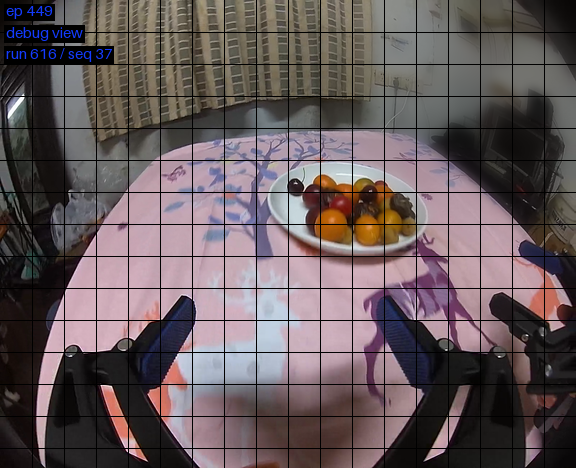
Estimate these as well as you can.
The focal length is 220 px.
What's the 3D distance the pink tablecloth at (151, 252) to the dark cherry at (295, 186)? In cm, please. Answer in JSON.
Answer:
{"answer_cm": 25.7}
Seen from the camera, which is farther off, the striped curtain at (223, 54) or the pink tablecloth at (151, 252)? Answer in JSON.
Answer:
{"answer": "striped curtain"}
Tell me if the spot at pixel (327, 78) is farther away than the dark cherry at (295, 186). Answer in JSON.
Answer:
{"answer": true}
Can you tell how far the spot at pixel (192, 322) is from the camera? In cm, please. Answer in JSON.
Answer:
{"answer_cm": 10.1}
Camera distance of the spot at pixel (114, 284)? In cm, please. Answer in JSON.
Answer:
{"answer_cm": 23.9}
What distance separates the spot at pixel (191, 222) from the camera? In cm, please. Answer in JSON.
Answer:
{"answer_cm": 33.9}
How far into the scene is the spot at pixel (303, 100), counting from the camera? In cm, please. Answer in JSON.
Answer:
{"answer_cm": 93.4}
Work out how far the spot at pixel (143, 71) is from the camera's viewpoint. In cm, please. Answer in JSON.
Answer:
{"answer_cm": 66.4}
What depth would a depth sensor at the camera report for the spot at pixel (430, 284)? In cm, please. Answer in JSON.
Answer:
{"answer_cm": 23.2}
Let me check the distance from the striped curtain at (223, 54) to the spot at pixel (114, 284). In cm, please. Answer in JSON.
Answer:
{"answer_cm": 88.9}
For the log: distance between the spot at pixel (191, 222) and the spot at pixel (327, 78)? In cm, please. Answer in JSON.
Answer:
{"answer_cm": 82.5}
